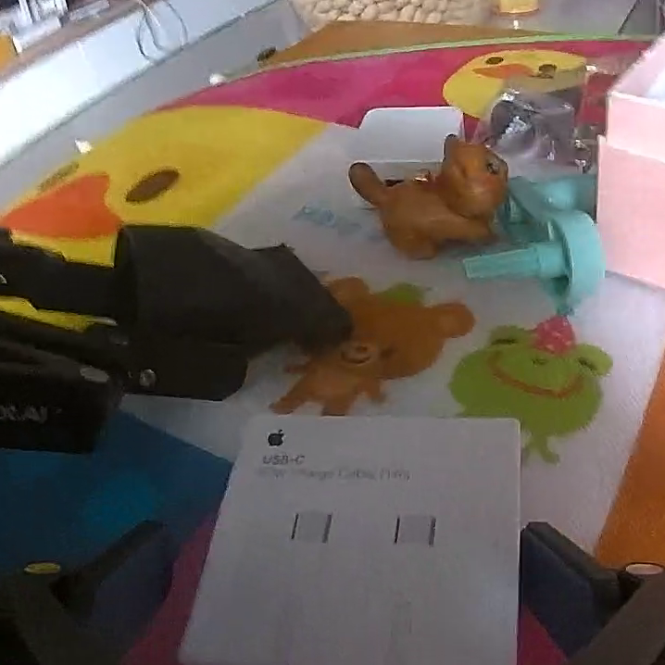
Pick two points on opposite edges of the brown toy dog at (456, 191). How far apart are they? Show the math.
True span ~ 4.8 cm
Endpoints: (378, 214), (507, 178)
Span in the image = sqrt((507 - 378)**2 + (214 - 178)**2) = 134 px
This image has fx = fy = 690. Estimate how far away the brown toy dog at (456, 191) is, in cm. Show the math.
Distance = focal length * true span / span in the image = 690 * 4.8 / 134 = 24.7 cm
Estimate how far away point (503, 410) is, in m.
0.19
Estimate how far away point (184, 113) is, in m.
0.38
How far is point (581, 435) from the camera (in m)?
0.18
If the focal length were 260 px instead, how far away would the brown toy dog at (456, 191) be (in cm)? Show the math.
Distance = focal length * true span / span in the image = 260 * 4.8 / 134 = 9.3 cm
